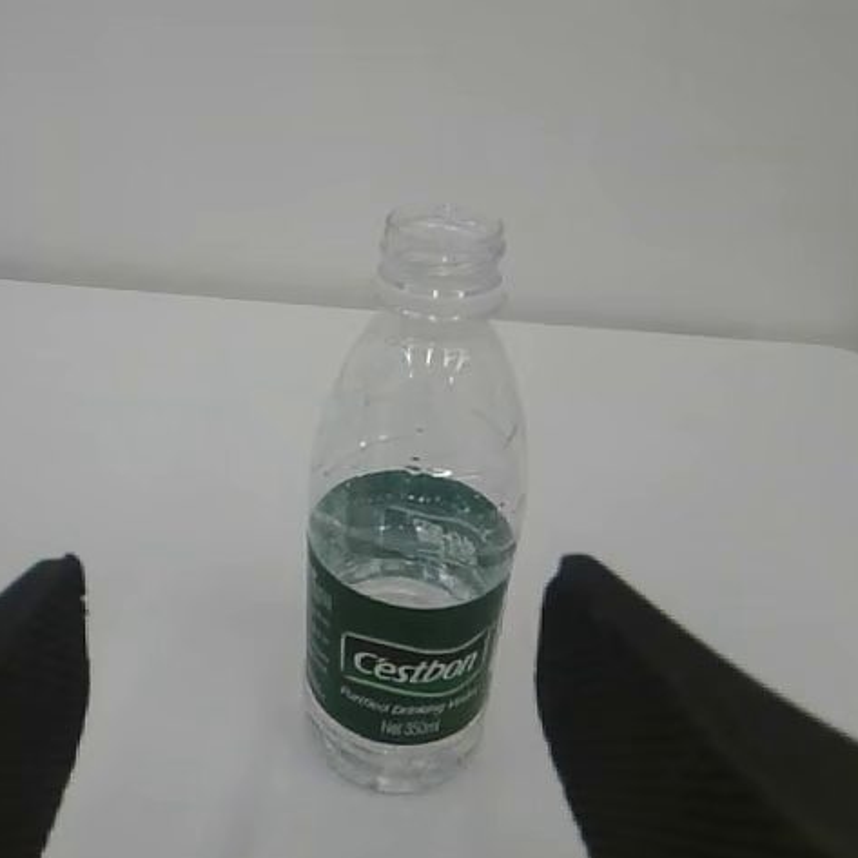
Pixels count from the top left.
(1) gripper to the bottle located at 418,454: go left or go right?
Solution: right
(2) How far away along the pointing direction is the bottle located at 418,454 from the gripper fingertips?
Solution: roughly 9.0 centimetres
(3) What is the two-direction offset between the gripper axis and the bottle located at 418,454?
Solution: 2.8 centimetres right, then 2.7 centimetres down
